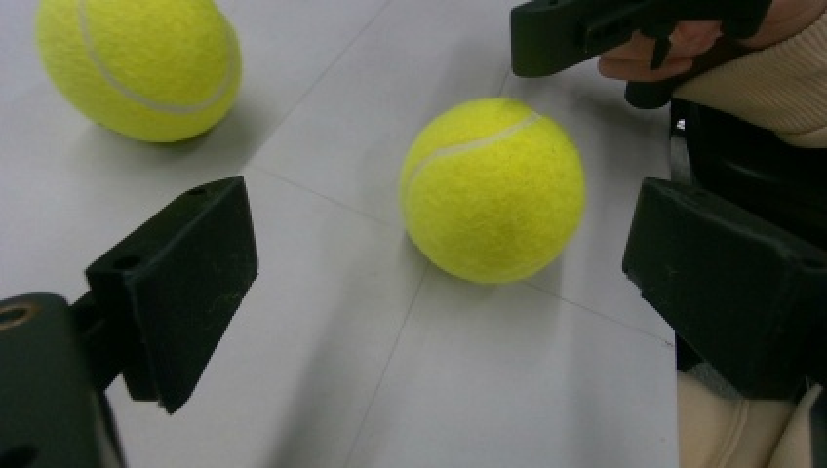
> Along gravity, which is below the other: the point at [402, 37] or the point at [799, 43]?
The point at [402, 37] is lower.
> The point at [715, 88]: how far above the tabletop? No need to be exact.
Its height is 4 centimetres.
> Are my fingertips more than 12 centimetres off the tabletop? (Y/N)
N
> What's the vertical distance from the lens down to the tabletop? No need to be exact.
It's 15 centimetres up.
